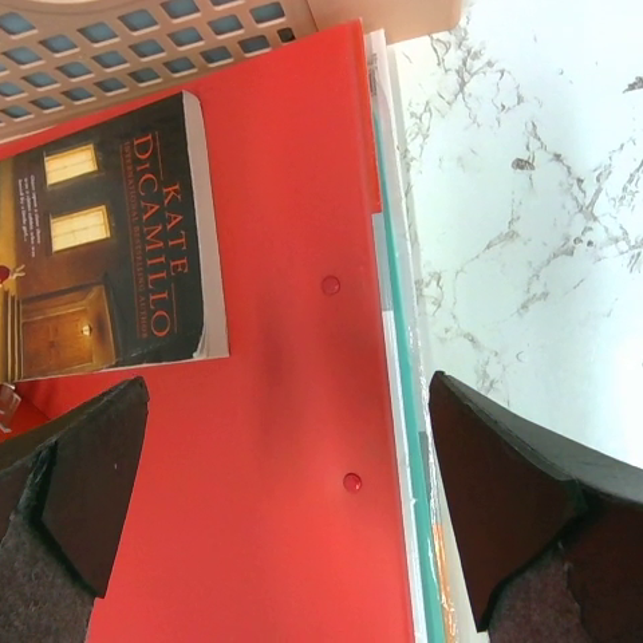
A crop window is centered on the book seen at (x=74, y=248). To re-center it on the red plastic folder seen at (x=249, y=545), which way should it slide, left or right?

right

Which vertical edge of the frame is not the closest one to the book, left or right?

right

